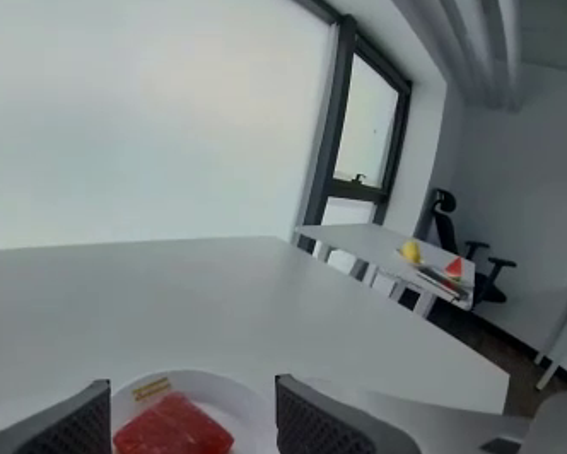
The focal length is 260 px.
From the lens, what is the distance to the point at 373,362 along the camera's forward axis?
328 millimetres

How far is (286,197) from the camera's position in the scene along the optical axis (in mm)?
1338

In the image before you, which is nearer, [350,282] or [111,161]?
[350,282]

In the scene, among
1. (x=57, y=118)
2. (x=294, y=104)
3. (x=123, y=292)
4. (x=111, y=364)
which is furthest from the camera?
(x=294, y=104)

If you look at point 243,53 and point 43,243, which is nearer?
point 43,243

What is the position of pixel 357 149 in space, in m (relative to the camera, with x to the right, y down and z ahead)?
(0.459, -0.467, 1.618)

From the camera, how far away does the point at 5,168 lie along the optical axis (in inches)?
17.47

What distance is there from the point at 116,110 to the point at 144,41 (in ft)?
0.799

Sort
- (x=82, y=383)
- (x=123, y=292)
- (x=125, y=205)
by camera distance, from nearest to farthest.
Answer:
(x=82, y=383), (x=123, y=292), (x=125, y=205)

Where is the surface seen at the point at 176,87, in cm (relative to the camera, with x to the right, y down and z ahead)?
(-32.9, -48.4, 77.3)

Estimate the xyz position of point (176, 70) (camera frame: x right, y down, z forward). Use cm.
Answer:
(-32.1, -53.9, 75.5)

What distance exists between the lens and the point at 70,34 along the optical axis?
1.578 feet

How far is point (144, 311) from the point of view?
0.927ft

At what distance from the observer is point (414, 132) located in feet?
6.049

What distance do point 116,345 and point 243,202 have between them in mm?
961

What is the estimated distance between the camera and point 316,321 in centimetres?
38.3

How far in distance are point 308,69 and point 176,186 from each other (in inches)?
33.51

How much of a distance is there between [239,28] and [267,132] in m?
0.435

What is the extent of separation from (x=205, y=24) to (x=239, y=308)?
95.4cm

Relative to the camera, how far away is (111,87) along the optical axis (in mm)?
619

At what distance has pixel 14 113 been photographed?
42.9 cm

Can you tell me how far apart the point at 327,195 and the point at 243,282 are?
106.1cm

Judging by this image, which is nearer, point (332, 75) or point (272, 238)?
point (272, 238)
